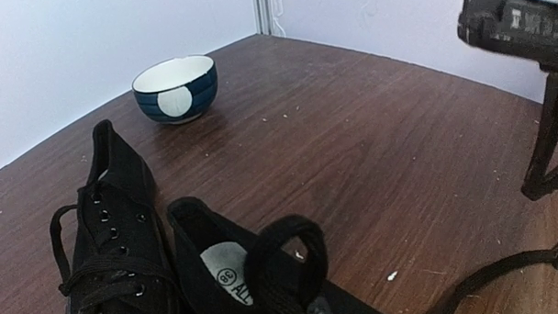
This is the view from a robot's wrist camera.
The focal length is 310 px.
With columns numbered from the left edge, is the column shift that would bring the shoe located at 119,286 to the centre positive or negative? positive
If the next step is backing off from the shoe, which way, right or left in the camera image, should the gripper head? right
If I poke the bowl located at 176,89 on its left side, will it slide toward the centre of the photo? yes
